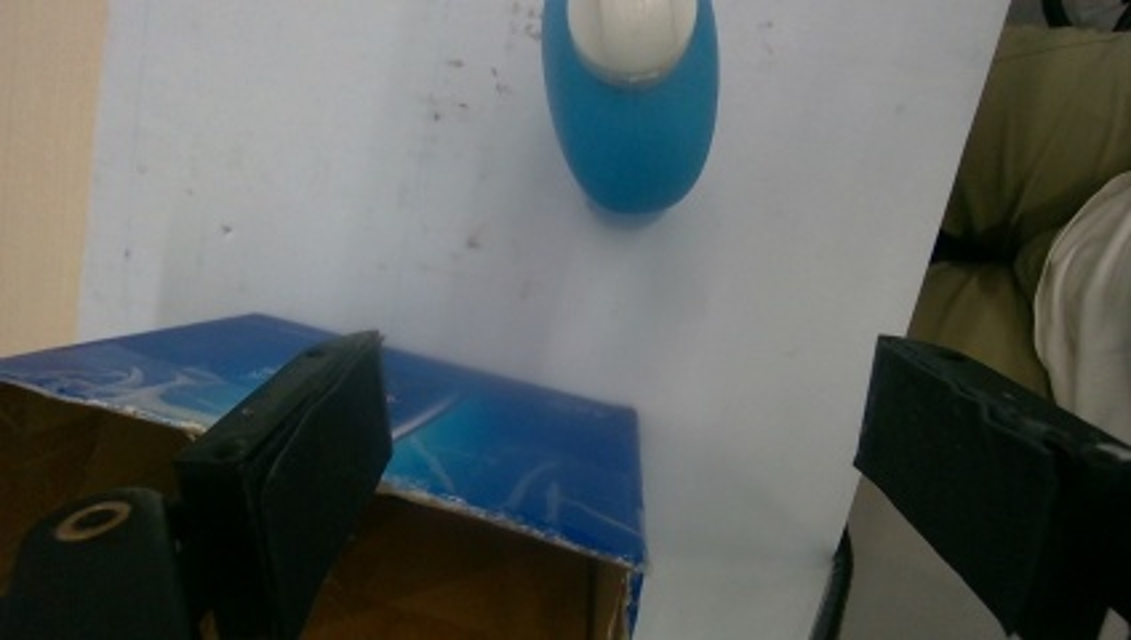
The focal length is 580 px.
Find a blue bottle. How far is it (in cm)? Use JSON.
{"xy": [630, 49], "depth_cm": 14.4}
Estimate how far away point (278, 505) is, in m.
0.065
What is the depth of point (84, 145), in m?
0.364
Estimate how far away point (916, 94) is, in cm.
31.5
